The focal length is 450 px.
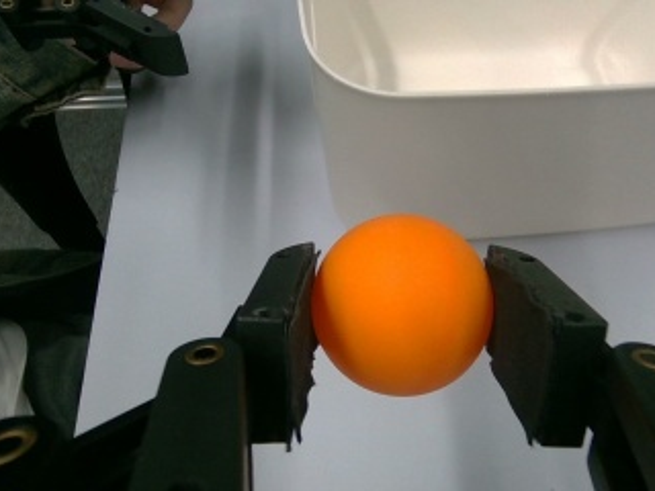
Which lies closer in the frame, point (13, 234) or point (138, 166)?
point (138, 166)

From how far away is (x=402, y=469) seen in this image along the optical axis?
238 mm

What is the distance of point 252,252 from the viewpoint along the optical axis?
296mm

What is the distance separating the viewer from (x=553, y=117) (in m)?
0.166

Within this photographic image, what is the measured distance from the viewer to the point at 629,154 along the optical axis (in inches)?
7.71

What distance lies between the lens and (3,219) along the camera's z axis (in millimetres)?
1082

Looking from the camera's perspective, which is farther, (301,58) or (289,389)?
(301,58)

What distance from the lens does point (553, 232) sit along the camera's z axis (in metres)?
0.278

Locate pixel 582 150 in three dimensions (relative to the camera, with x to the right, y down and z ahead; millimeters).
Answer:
(113, -42, 190)

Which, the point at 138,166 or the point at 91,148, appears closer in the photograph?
the point at 138,166

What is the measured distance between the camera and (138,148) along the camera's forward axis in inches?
13.16

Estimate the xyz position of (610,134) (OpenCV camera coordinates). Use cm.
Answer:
(12.0, -4.7, 17.9)

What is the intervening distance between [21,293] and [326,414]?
318 millimetres

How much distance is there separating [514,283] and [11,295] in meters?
0.449

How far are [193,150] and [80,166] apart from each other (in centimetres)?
95.1

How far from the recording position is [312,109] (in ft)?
1.120

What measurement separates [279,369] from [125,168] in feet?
0.981

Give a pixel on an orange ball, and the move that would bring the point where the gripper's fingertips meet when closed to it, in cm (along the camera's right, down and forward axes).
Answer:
(402, 305), offset (-0.2, 0.5, -3.1)
